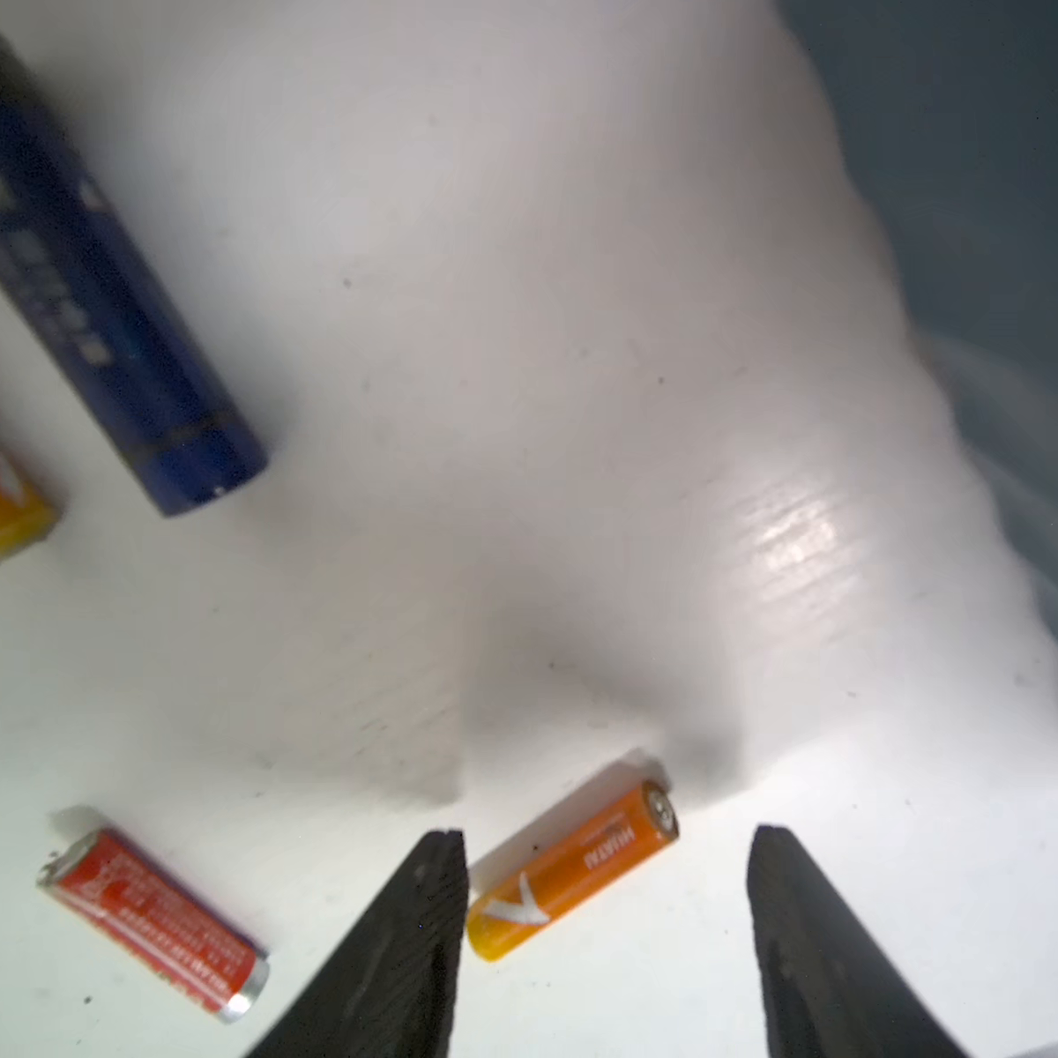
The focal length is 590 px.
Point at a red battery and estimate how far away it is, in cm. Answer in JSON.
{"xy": [156, 920], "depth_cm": 10.5}
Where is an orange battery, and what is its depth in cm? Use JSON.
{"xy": [572, 871], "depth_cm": 10.3}
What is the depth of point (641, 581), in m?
0.09
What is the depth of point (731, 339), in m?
0.08
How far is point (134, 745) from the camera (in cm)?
9.9
